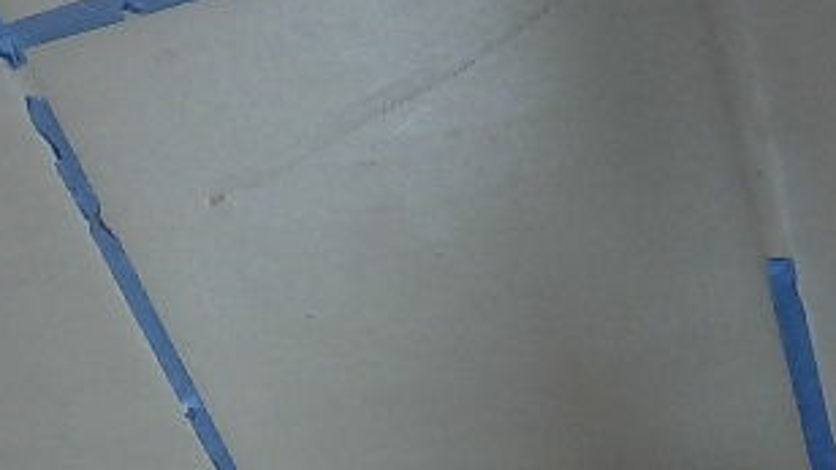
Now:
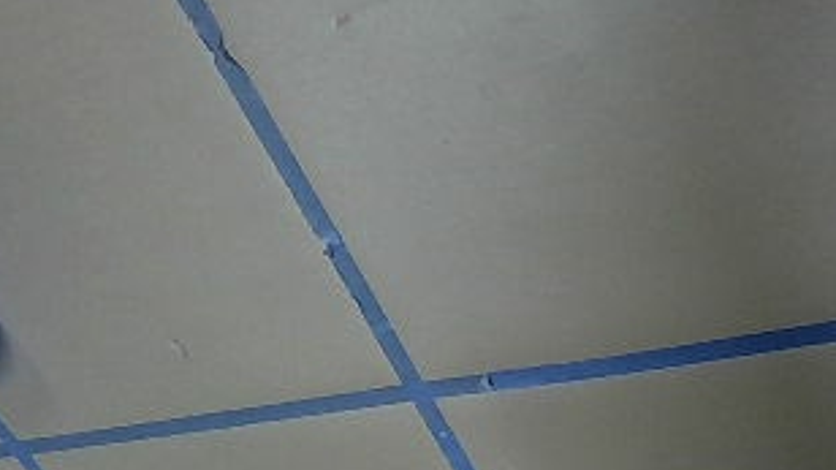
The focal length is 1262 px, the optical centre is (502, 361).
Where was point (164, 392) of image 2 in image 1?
out of view
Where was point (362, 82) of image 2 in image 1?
[232, 258]
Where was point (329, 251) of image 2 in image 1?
[190, 414]
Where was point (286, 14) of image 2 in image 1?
[162, 191]
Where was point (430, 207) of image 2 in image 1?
[291, 377]
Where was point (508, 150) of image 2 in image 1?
[368, 328]
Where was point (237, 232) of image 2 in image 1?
[99, 392]
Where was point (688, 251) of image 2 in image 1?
[533, 429]
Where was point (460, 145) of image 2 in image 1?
[322, 320]
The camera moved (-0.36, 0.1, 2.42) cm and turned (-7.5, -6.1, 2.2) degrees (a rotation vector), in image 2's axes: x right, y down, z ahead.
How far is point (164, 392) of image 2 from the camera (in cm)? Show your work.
In image 1: out of view, so can't triangulate
Estimated depth: about 58.6 cm
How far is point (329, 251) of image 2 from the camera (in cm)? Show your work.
In image 1: (190, 414)
Lens distortion: small
With the camera's turn undone = (190, 414) rotated by (7.5, 6.1, -2.2) degrees = (328, 258)
Disparity in y = 258 - 251 = 7 px, too small to triangulate
Estimated depth: about 50.1 cm
